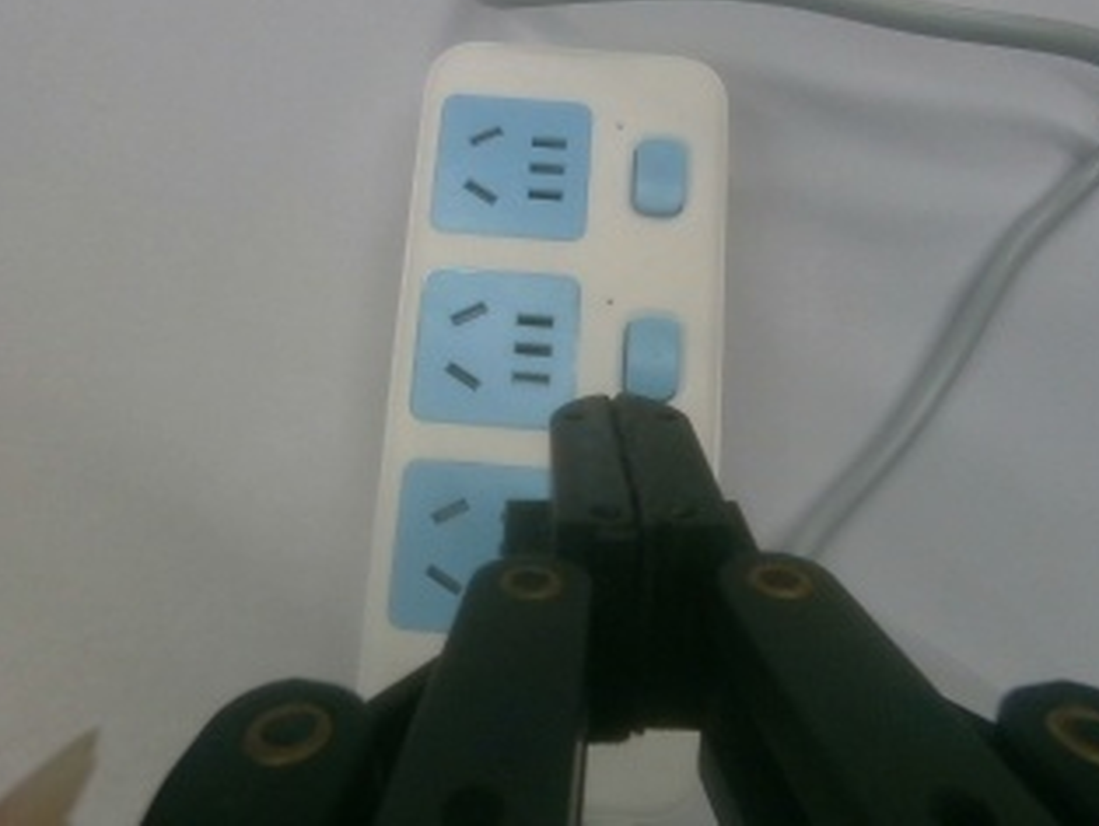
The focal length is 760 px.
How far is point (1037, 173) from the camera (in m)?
0.205
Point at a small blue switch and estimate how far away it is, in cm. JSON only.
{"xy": [652, 341], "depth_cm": 16.3}
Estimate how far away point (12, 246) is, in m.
0.195
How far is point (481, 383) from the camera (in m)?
0.161
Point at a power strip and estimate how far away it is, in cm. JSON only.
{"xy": [565, 271], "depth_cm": 16.6}
